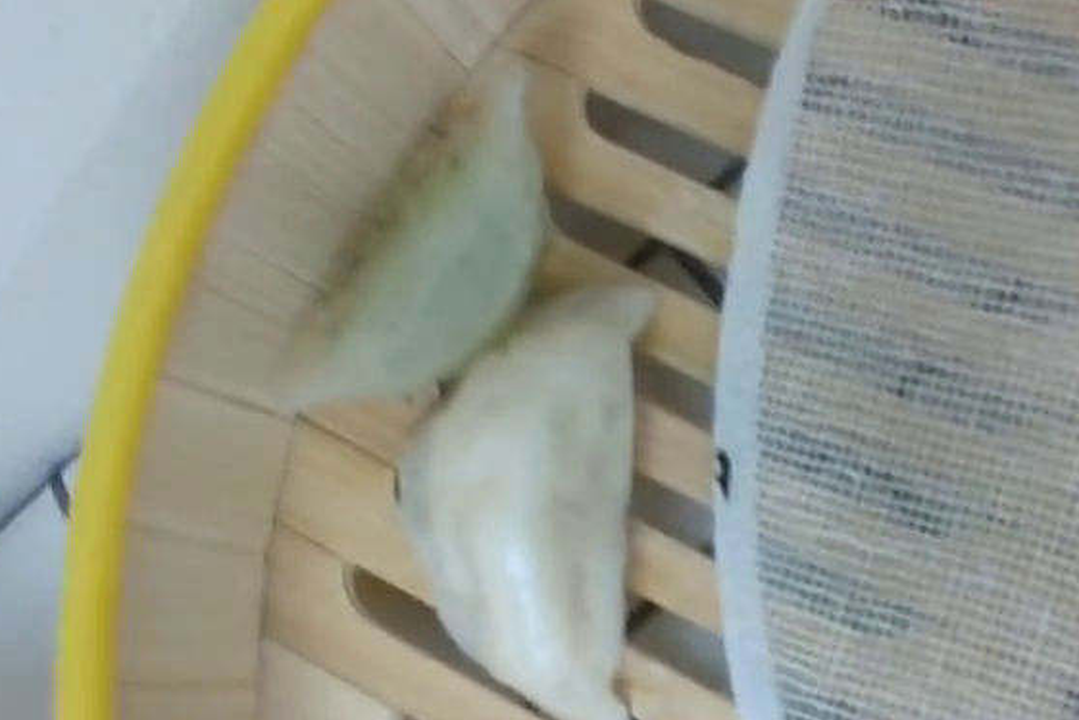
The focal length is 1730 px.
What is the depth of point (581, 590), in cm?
21.8
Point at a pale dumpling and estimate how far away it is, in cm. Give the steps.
Location: (518, 459)
Edges: (512, 688), (530, 310)
Size in pixels = sqrt((530 - 512)^2 + (688 - 310)^2) = 378 px
Physical size: about 5.0 cm
Depth = focal length * physical size / size in pixels = 1730 * 5.0 / 378 = 22.9 cm
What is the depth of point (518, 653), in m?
0.222
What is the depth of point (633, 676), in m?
0.228
